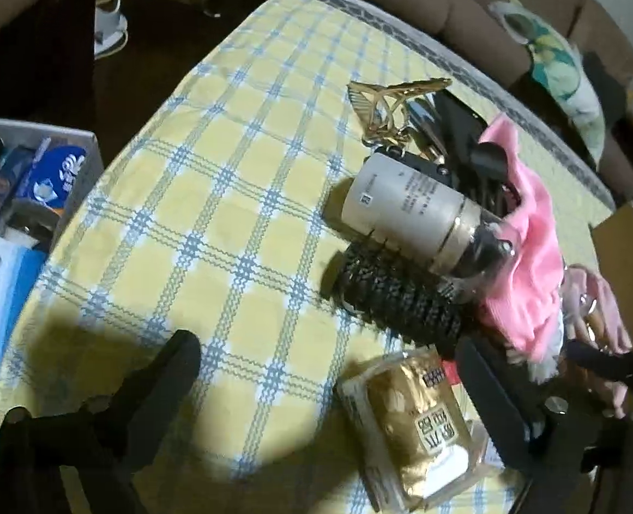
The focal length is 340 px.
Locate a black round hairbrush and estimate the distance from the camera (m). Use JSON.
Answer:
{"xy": [403, 298], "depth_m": 0.172}

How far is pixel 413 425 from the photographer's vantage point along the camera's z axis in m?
0.137

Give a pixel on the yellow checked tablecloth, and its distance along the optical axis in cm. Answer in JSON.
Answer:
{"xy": [223, 195], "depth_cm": 17.6}

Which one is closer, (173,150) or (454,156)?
(173,150)

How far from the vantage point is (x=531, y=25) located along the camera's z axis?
0.817 meters

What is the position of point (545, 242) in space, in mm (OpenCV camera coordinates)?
(144, -8, 177)

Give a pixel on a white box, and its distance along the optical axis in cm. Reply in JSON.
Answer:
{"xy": [76, 138], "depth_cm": 32.6}

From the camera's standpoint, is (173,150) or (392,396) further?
(173,150)

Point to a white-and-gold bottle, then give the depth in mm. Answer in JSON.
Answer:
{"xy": [414, 211], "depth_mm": 164}

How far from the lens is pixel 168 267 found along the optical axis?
0.149 metres

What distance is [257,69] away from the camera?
0.760 ft

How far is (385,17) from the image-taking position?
0.410 m

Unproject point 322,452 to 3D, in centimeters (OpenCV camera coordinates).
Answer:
(0.2, 9.2, 14.0)

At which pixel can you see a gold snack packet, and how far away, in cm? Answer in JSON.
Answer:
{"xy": [419, 435], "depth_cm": 13.5}

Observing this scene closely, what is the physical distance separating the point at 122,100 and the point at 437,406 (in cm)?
86.1

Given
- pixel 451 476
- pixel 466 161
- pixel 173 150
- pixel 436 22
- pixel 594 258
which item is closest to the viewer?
pixel 451 476

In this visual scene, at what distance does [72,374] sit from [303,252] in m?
0.133

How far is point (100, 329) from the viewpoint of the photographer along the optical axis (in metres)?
0.124

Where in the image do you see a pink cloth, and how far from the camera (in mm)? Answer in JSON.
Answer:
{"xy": [528, 244], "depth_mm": 181}

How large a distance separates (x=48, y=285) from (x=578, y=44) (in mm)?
1867

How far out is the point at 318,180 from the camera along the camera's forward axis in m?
0.206

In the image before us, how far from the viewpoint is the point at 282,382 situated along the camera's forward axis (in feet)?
0.485

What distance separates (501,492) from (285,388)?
167 millimetres
